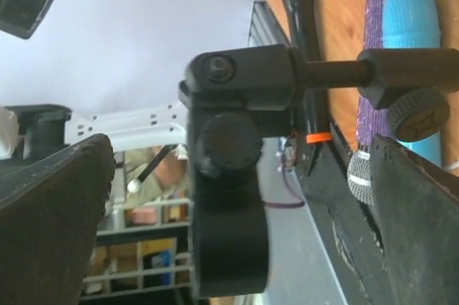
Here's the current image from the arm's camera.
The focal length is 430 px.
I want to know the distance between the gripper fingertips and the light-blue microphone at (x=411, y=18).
The light-blue microphone at (x=411, y=18) is located 23.8 centimeters from the end effector's fingertips.
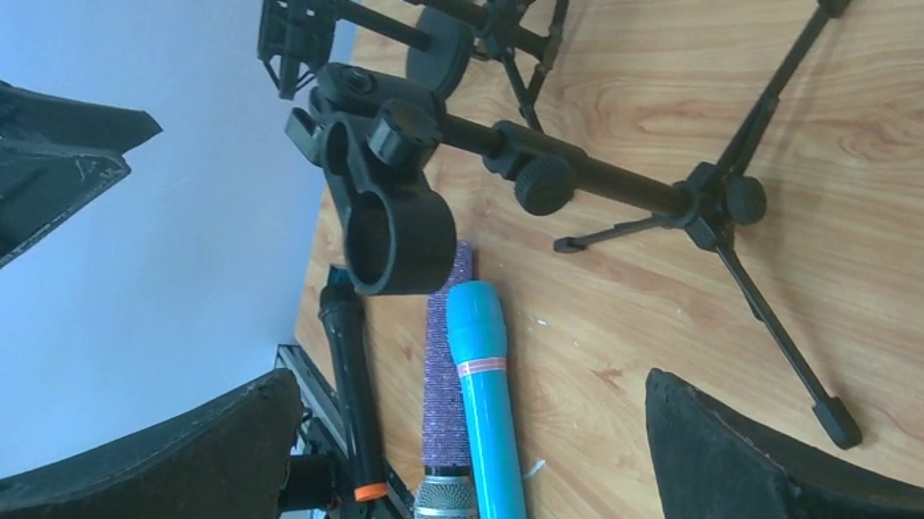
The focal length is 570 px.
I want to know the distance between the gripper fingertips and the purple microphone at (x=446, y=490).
The purple microphone at (x=446, y=490) is located 30.3 centimeters from the end effector's fingertips.
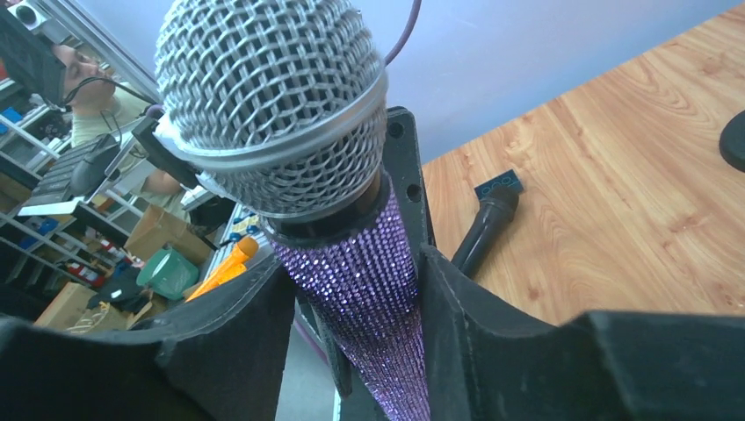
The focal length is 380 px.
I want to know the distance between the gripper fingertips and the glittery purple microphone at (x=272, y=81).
The glittery purple microphone at (x=272, y=81) is located 8.9 centimeters from the end effector's fingertips.
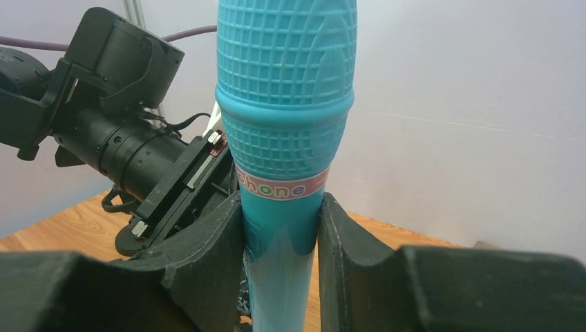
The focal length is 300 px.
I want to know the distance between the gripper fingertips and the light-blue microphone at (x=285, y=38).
The light-blue microphone at (x=285, y=38) is located 9.1 centimeters from the end effector's fingertips.
